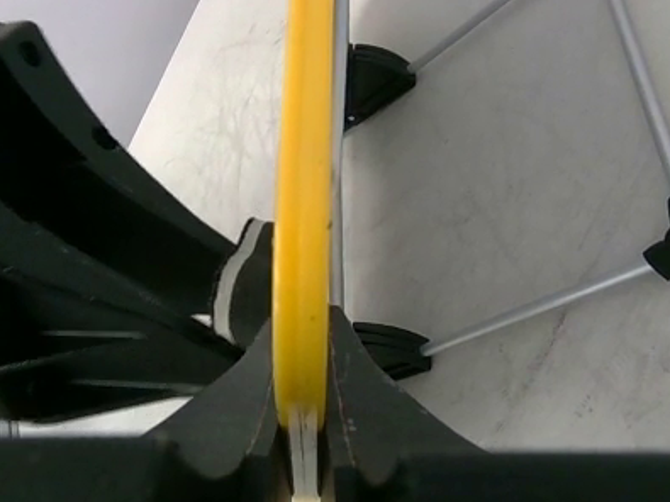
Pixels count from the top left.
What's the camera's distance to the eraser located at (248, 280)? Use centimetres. The camera is 18.7 centimetres from the eraser located at (248, 280).
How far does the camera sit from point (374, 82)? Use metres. About 0.331 metres.
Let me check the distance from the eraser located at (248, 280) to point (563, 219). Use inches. Somewhere around 4.5 inches.
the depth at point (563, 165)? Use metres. I'd estimate 0.240 metres.
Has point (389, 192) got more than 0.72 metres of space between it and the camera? No.
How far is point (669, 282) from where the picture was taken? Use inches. Maybe 7.7 inches.
